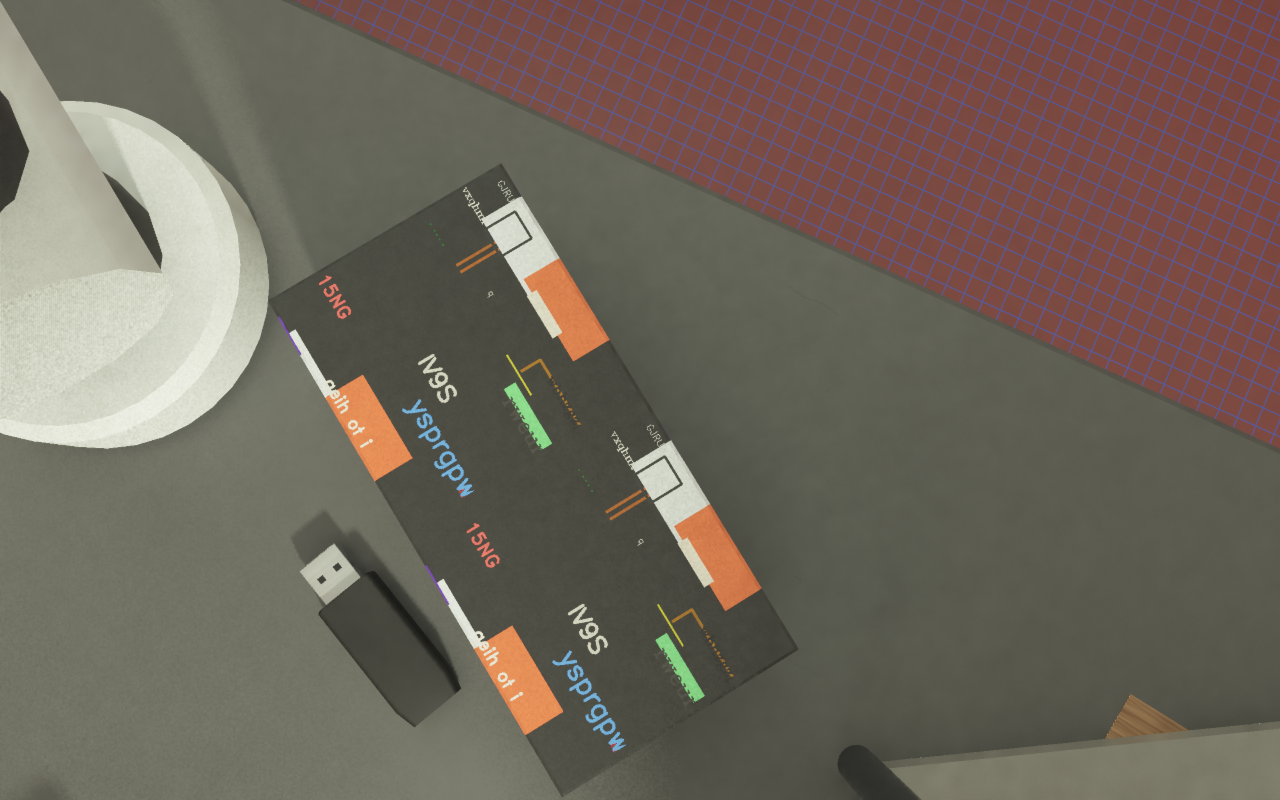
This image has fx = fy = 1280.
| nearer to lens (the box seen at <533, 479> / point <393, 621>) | box seen at <533, 479> |
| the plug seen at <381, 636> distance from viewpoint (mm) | 341 |
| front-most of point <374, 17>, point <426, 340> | point <426, 340> |
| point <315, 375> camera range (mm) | 276 |
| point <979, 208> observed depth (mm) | 1207 |
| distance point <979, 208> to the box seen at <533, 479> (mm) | 1013 |
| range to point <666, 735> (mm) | 349 |
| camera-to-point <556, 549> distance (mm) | 274 |
